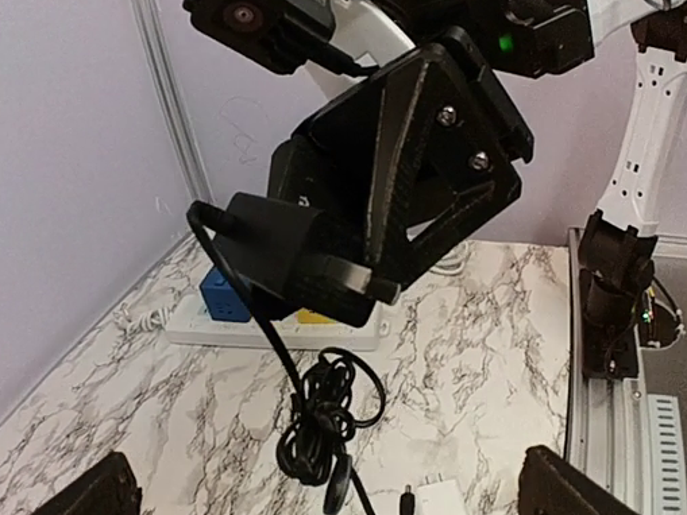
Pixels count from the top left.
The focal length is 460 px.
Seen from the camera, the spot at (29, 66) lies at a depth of 54 cm.
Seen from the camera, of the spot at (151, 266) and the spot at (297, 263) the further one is the spot at (151, 266).
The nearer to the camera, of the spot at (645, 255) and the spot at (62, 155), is the spot at (645, 255).
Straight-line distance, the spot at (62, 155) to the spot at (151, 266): 29 cm.
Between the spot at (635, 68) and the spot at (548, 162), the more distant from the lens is the spot at (548, 162).
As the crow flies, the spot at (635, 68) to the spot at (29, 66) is 89 cm.
